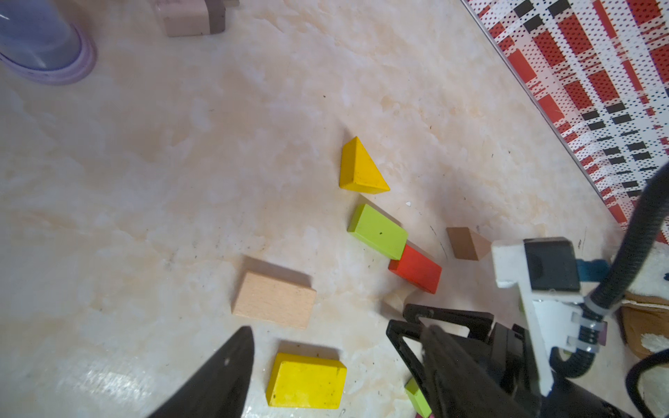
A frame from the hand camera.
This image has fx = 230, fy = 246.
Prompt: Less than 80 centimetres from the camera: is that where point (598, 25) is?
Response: yes

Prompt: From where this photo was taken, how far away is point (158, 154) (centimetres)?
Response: Roughly 16.7 centimetres.

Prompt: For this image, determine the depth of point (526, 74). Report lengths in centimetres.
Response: Somewhere near 45.4 centimetres.

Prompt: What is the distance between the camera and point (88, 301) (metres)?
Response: That's 0.144 metres.

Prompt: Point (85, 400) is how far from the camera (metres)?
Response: 0.140 metres.

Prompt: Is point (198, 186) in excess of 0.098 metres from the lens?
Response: yes

